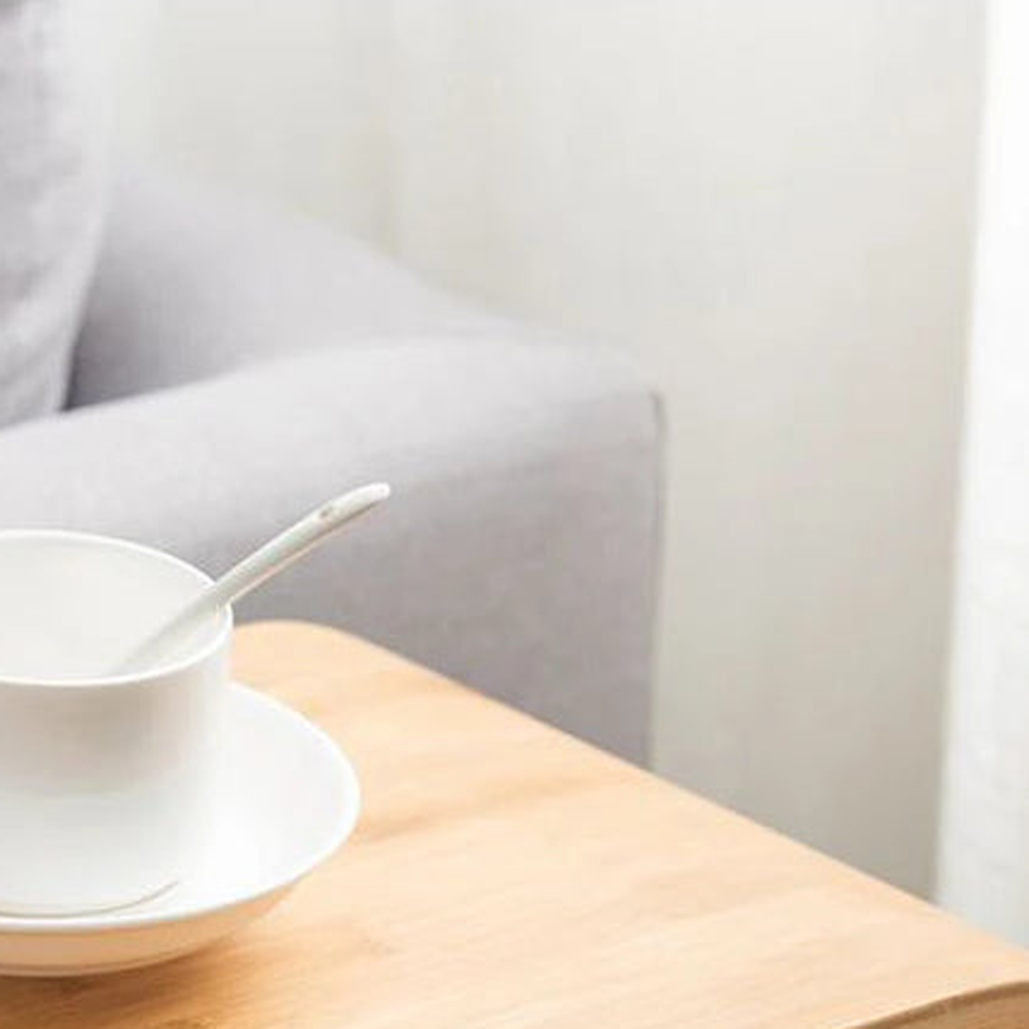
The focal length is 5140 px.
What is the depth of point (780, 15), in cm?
185.6
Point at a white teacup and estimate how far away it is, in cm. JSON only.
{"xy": [18, 717], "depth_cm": 121.3}
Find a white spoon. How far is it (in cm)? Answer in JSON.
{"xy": [256, 573], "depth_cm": 124.1}
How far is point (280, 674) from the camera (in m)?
1.46
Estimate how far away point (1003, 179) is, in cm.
161.1
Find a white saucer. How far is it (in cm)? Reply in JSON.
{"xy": [181, 919], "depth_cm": 122.8}
